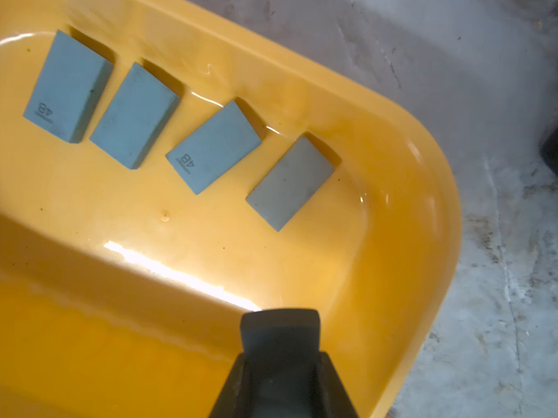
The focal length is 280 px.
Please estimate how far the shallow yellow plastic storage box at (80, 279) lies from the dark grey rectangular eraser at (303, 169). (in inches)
~5.7 in
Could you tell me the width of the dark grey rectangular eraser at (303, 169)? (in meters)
0.024 m or so.
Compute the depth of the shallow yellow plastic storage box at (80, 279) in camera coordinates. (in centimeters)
Estimated at 16.3 cm.
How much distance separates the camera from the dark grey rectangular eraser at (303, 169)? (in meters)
Close to 0.143 m.
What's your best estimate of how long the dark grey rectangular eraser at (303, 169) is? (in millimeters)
Looks like 44 mm.
